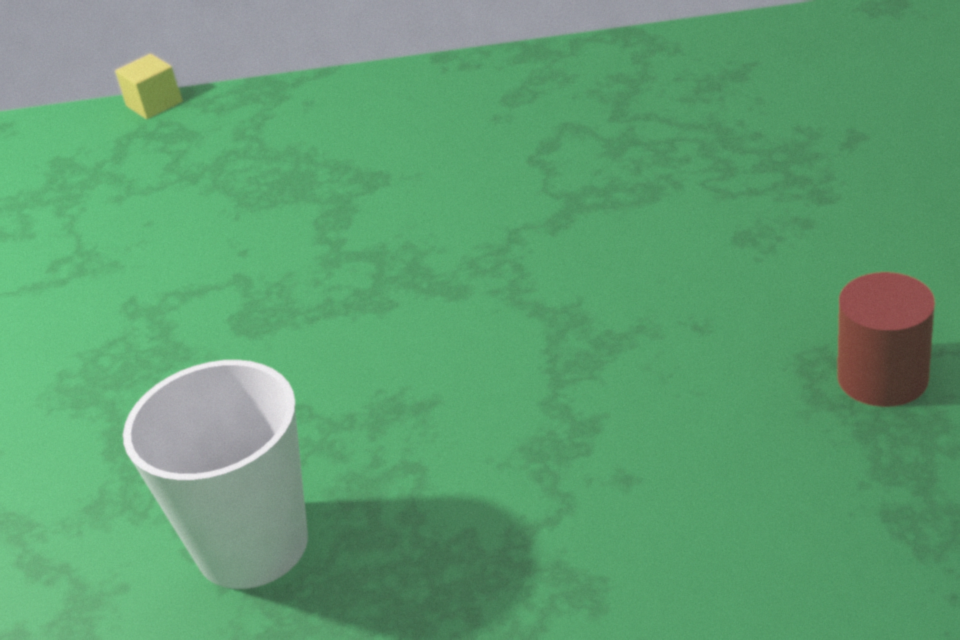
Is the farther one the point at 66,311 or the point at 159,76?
the point at 159,76

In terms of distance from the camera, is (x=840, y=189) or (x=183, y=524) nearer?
(x=183, y=524)

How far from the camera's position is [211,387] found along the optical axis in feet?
2.159

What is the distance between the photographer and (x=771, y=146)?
0.870 m

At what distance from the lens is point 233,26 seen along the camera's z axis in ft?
9.618

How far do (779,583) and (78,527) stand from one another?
324 millimetres

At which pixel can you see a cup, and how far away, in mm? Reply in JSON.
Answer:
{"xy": [236, 502], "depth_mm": 614}

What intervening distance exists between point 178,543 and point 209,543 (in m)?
0.057

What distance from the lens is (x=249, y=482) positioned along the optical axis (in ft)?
2.000

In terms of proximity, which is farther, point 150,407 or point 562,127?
point 562,127

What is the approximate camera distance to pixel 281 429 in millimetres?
615

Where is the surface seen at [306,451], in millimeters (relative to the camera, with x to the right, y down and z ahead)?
(-84, 64, 720)

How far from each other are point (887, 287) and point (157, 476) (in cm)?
33.8

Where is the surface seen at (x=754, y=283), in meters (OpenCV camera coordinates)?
(0.143, -0.019, 0.774)

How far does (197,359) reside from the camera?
787 mm

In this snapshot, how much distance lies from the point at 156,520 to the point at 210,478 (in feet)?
0.366

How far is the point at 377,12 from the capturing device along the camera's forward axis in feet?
9.501

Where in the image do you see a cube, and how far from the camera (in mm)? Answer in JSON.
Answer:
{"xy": [149, 86], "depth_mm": 983}

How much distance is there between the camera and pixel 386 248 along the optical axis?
0.842 m
